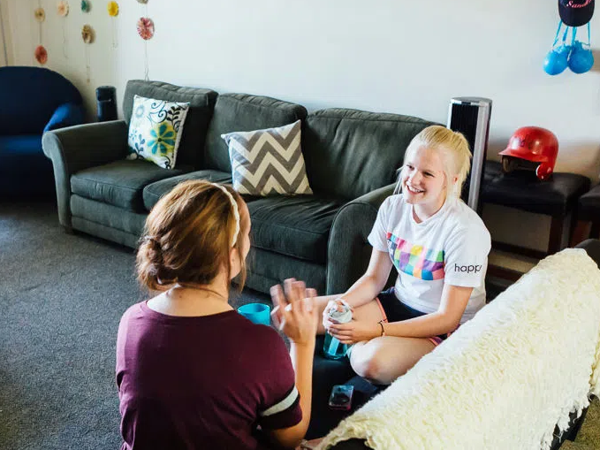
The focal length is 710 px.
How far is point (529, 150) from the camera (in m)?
2.910
